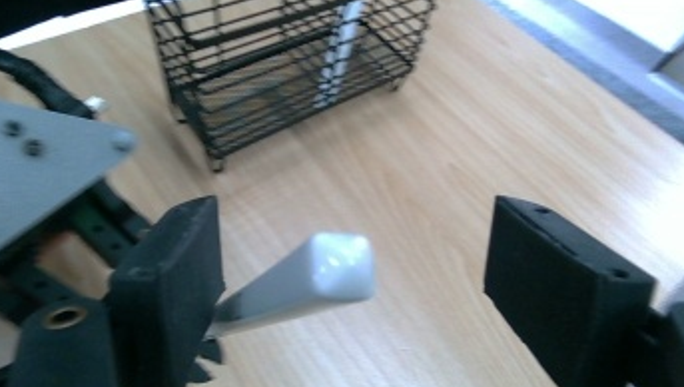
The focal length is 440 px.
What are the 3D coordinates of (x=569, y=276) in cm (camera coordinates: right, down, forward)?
(3.9, 1.4, 7.6)

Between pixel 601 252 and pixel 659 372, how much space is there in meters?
0.02

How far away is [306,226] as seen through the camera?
0.32m

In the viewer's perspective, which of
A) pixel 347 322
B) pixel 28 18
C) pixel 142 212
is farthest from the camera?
pixel 28 18

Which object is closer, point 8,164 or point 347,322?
point 8,164

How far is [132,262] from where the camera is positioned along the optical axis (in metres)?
0.07

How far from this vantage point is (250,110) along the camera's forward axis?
0.38 metres

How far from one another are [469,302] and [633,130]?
262 millimetres

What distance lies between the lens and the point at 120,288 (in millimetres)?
63

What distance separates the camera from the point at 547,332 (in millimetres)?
82

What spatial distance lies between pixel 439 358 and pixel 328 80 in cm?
21.9

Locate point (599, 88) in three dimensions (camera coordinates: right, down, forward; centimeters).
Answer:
(26.1, -10.6, 45.7)

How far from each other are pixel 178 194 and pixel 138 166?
43mm

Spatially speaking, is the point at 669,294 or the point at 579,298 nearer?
the point at 579,298

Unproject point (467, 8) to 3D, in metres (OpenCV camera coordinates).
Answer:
(0.144, -0.213, 0.513)

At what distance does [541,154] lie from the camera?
39.4 cm

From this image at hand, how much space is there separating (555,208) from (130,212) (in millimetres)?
318

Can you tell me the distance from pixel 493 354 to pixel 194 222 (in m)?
0.26

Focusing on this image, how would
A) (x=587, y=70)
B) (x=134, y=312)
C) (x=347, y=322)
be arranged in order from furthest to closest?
(x=587, y=70) → (x=347, y=322) → (x=134, y=312)

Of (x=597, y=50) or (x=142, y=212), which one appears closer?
(x=142, y=212)

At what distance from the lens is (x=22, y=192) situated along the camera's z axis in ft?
0.45

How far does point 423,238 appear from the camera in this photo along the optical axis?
1.080ft

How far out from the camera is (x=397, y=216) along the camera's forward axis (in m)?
0.34
